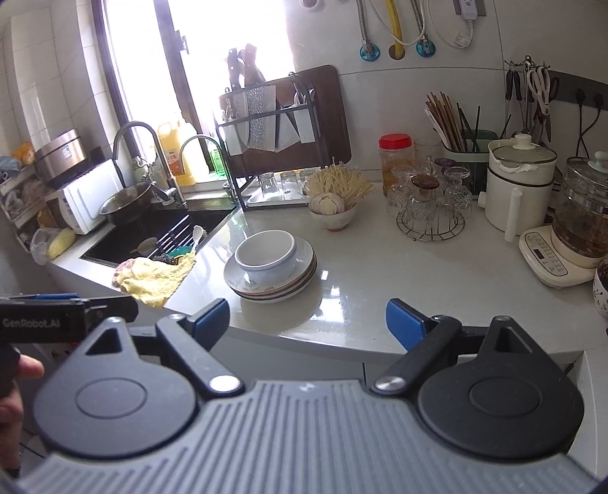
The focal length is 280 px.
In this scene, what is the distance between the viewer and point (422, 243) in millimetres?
579

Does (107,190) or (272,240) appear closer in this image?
(272,240)

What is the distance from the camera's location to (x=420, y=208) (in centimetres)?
54.9

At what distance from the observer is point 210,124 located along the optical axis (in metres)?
1.103

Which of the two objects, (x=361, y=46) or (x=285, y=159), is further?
(x=285, y=159)

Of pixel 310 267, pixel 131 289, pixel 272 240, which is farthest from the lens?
pixel 131 289

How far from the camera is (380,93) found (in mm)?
710

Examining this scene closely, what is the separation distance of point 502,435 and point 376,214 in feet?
2.313

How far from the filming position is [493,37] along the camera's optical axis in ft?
1.604

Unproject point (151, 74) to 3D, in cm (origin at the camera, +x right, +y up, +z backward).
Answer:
(-75.2, 76.6, -103.8)

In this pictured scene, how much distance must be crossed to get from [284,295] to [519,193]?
49.5 centimetres

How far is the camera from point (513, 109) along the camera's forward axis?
21.71 inches

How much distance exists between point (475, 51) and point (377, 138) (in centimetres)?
40.6

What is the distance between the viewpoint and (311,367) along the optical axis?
0.489 m

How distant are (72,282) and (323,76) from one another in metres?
1.214

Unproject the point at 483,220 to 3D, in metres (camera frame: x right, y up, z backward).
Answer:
(0.431, 0.032, -0.591)

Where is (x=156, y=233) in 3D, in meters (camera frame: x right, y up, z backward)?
(-0.733, 0.003, -1.220)

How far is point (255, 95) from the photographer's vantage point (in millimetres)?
669

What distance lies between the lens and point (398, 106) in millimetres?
715

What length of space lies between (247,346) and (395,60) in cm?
79.9

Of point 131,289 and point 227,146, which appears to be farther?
point 227,146

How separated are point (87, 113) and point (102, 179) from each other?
453 millimetres

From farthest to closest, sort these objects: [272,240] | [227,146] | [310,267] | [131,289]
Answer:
[227,146] > [131,289] > [272,240] > [310,267]
